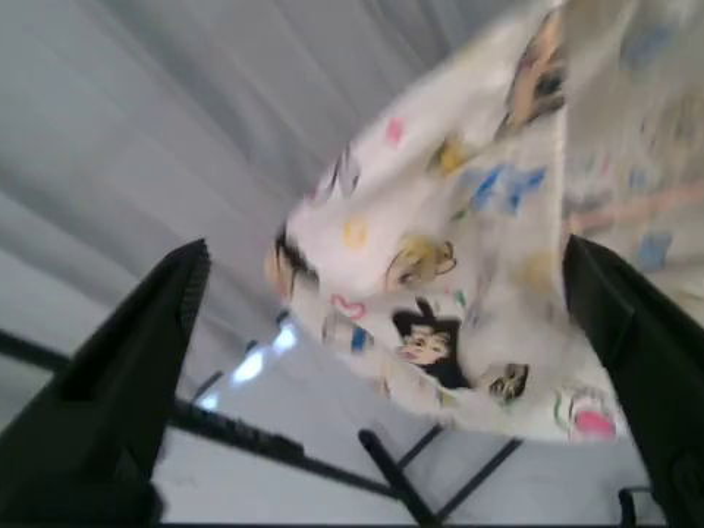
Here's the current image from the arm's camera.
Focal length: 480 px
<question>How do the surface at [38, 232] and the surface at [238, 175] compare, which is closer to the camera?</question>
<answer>The surface at [38, 232] and the surface at [238, 175] differ in depth, and the closer of them is the surface at [38, 232].</answer>
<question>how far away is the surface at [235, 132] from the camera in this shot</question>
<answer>The camera is separated from the surface at [235, 132] by 116 cm.</answer>
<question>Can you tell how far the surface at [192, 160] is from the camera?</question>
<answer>The camera sees the surface at [192, 160] at a depth of 114 cm.</answer>
